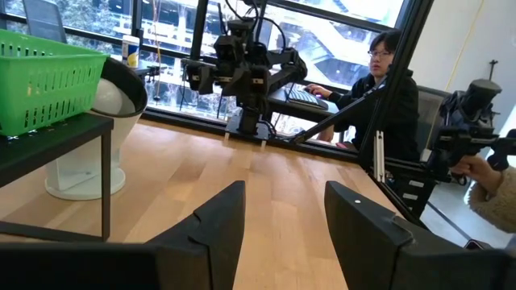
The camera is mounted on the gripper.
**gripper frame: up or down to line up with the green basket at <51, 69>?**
Up

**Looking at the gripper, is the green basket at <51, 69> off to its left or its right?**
Left

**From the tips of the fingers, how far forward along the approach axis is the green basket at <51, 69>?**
9.9 centimetres

